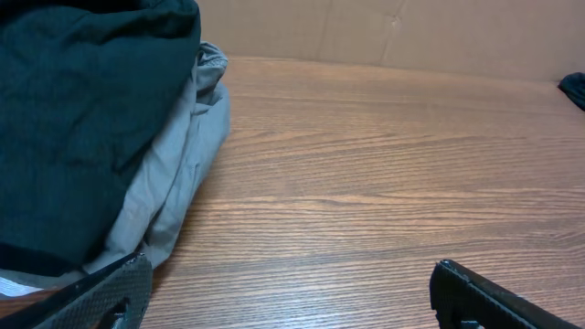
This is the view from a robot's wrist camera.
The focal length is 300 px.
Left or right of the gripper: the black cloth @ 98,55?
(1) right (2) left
(2)
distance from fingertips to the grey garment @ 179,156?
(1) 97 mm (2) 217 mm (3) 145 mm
(3)
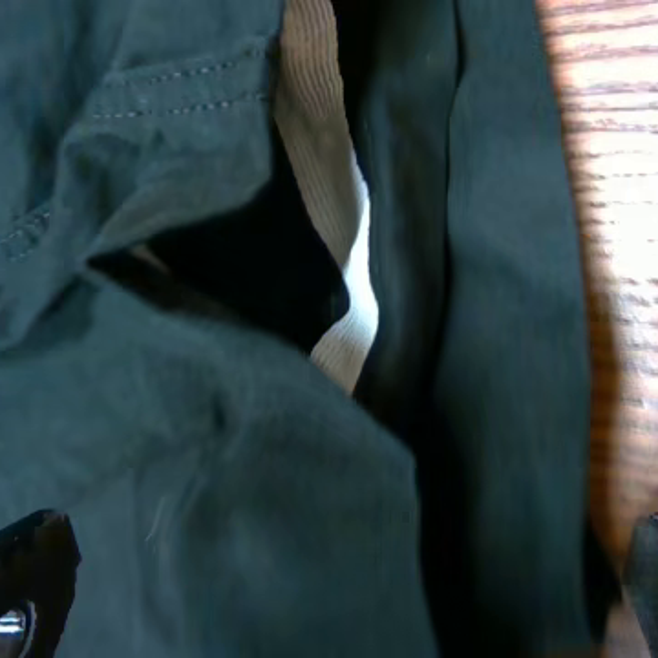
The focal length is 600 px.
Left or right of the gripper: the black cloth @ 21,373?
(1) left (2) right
(1)
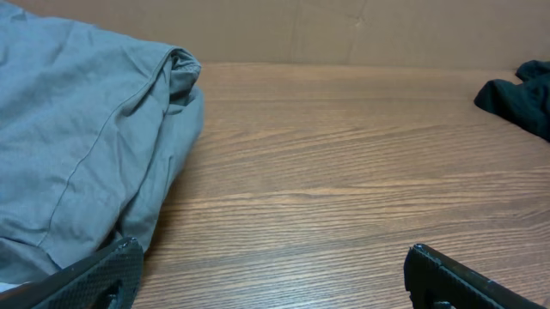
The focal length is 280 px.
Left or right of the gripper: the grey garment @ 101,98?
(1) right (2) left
(2)
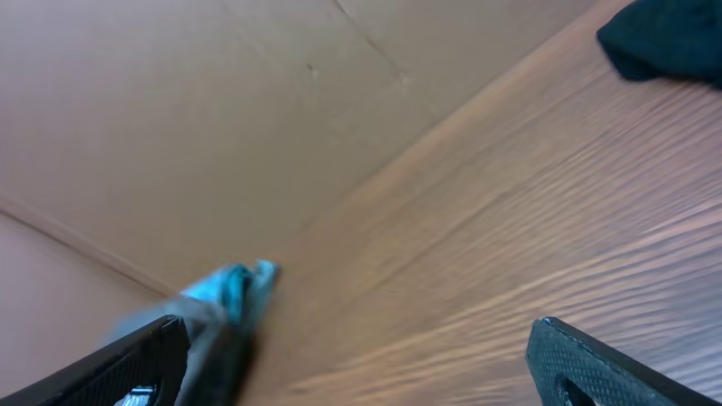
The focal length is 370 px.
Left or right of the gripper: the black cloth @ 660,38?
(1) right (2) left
(1)
